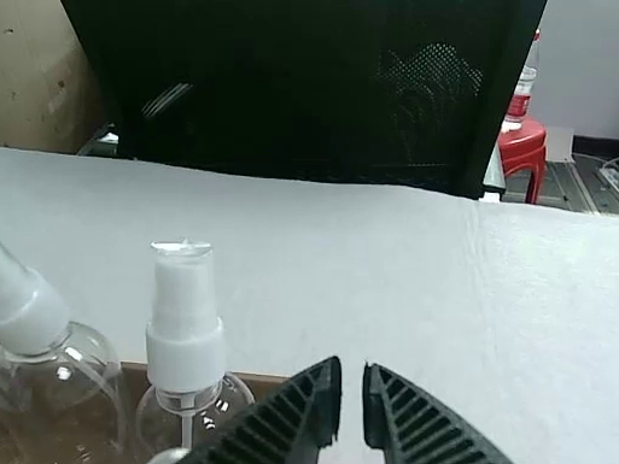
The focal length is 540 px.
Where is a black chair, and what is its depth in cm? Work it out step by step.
Position in the image: (322, 98)
Opposite edges: (106, 99), (511, 99)
Size in the image = 511 - 106 = 405 px
Actual size ≈ 44.3 cm
Distance = focal length × actual size / size in the image = 540 × 44.3 / 405 = 59.1 cm
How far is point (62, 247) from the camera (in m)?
0.379
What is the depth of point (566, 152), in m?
2.149
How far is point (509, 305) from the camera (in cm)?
38.7
